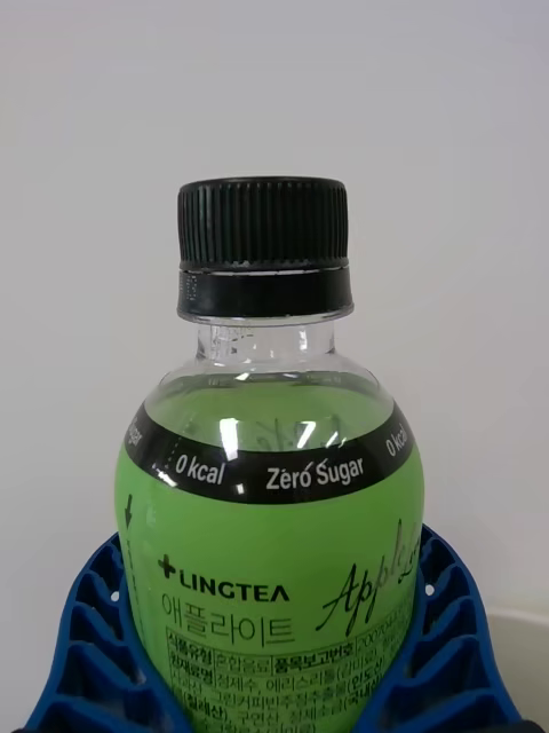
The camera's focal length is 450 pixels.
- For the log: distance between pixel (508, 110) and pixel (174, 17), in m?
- 0.189 m
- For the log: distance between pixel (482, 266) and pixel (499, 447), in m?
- 0.106 m
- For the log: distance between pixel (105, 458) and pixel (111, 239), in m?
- 0.142 m
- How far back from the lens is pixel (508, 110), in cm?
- 22.9 cm
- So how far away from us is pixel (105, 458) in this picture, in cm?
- 30.0 cm
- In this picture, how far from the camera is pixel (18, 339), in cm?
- 29.3 cm
